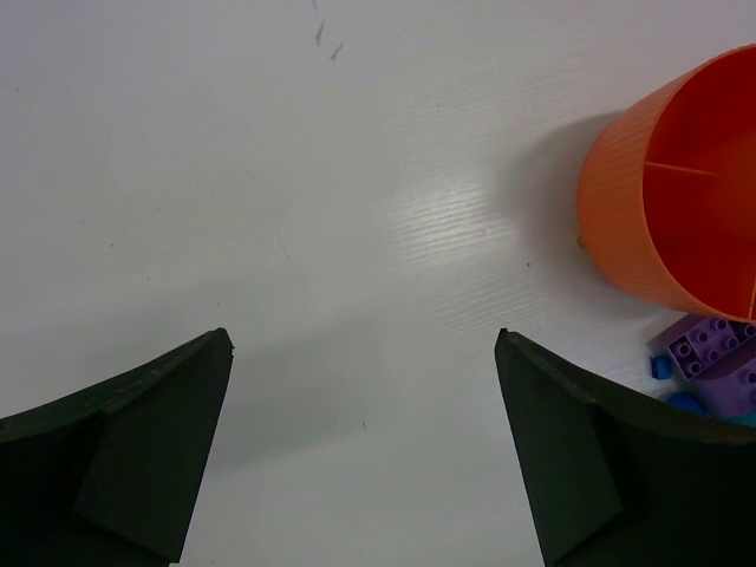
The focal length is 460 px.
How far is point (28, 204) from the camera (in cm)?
30.6
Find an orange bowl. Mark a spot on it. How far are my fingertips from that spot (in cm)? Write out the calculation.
Where the fingertips would meet: pixel (361, 341), depth ≈ 14.9 cm
Orange bowl: pixel (667, 177), depth ≈ 25.5 cm
Ahead = object depth − fingertip depth = 25.5 − 14.9 = 10.6 cm
Right of the fingertips ≈ 16.5 cm
Down from the fingertips ≈ -7.7 cm
Straight-line distance = √(ahead² + right² + down²) = √(10.6² + 16.5² + (-7.7)²) = 21.1 cm
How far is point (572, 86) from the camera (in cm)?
32.7
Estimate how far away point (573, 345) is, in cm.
33.6
